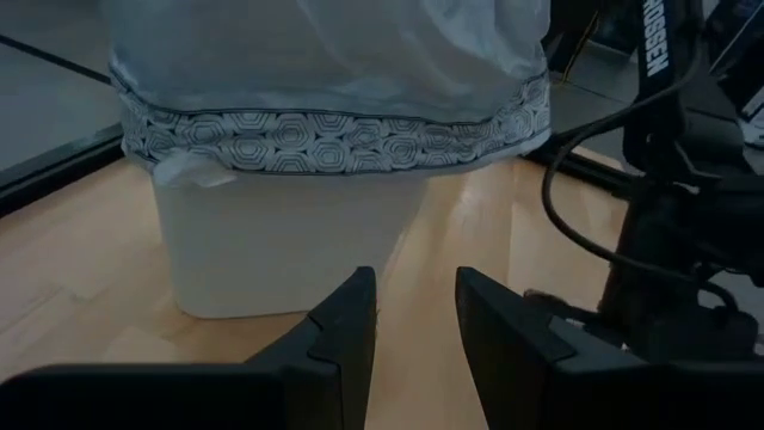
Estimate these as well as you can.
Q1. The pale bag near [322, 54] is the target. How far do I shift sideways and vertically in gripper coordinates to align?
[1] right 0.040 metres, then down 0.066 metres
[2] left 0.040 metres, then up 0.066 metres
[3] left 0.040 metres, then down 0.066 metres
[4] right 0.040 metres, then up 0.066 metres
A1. [2] left 0.040 metres, then up 0.066 metres

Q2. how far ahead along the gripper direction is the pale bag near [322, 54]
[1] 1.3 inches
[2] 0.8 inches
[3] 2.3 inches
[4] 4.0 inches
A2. [4] 4.0 inches

